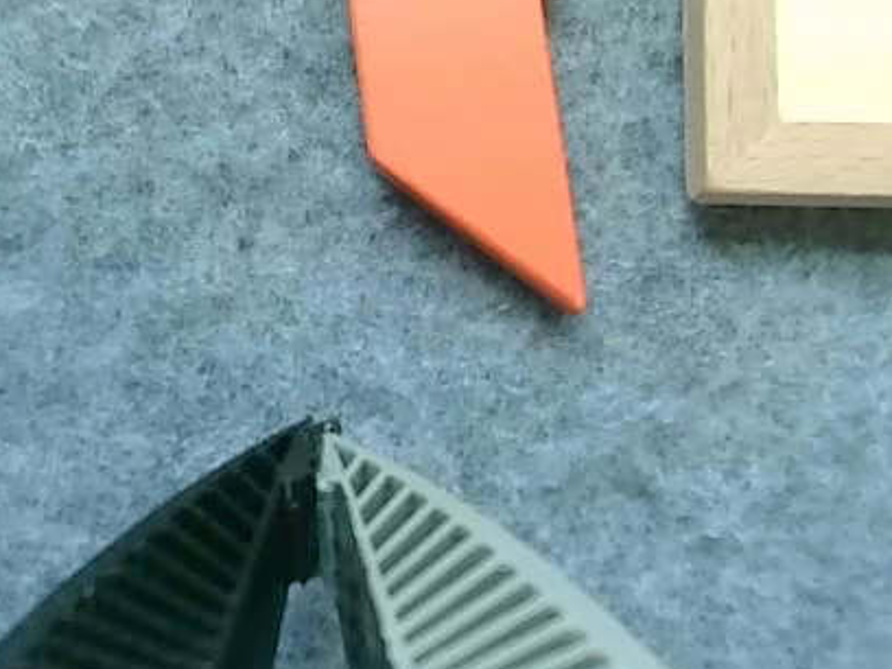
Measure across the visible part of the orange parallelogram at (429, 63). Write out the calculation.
Real span ≈ 2.5 cm
Opposite edges: (356, 74), (544, 46)
Span in the image = √((544 - 356)² + (74 - 46)²) = 190 px
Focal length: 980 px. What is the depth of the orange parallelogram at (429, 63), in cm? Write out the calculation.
Distance = focal length × real span / span in the image = 980 × 2.5 / 190 = 12.9 cm
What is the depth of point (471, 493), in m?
0.133
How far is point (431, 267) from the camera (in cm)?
13.6
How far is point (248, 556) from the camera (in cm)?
10.3
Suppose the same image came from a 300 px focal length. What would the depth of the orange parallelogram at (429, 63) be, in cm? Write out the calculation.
Distance = focal length × real span / span in the image = 300 × 2.5 / 190 = 3.9 cm
